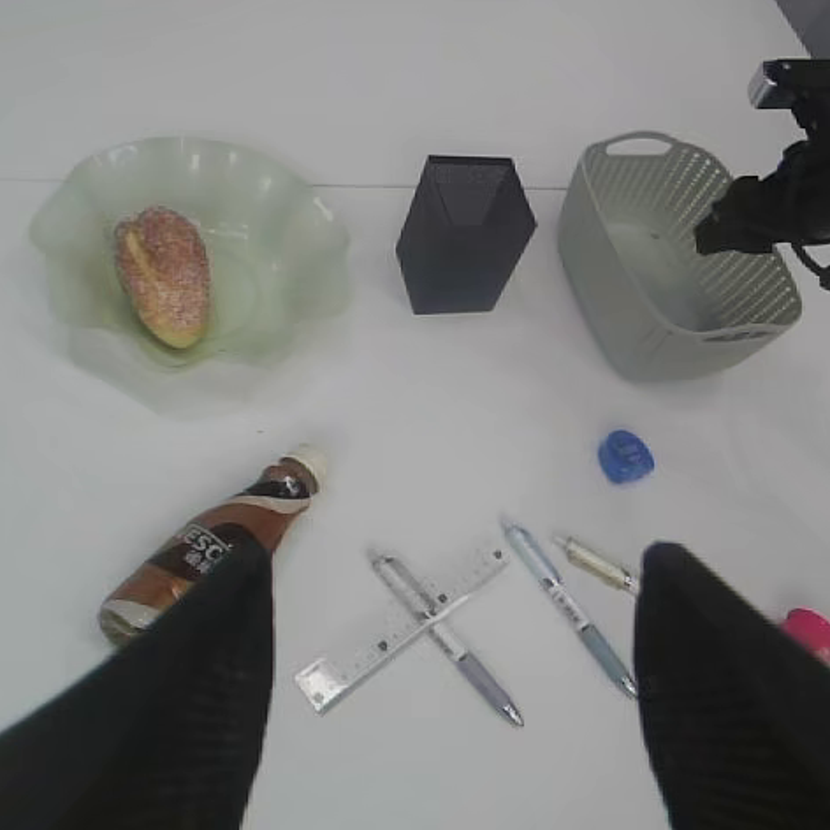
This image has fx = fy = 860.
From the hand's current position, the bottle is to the left.
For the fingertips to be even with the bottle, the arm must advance 36.4cm.
